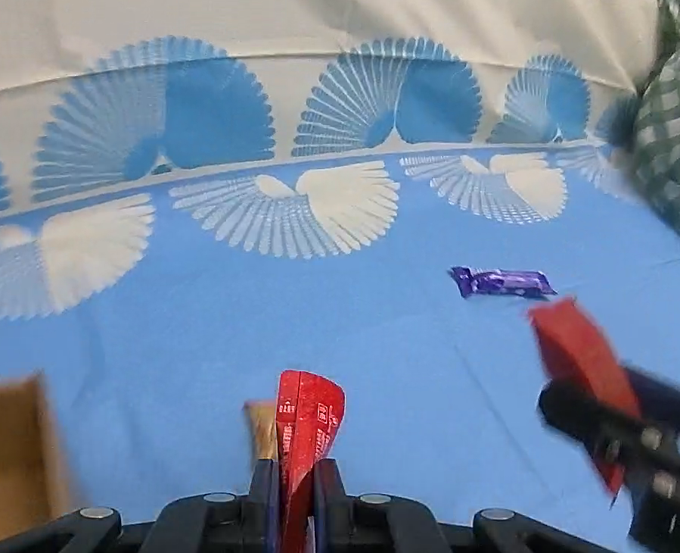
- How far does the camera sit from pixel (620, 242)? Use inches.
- 28.7 inches
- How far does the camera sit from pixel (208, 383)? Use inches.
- 17.7 inches
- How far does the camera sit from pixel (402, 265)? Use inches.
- 23.6 inches
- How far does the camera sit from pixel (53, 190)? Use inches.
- 20.7 inches
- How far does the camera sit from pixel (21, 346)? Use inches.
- 17.3 inches
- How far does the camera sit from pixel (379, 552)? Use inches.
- 3.5 inches
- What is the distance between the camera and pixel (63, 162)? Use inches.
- 20.4 inches
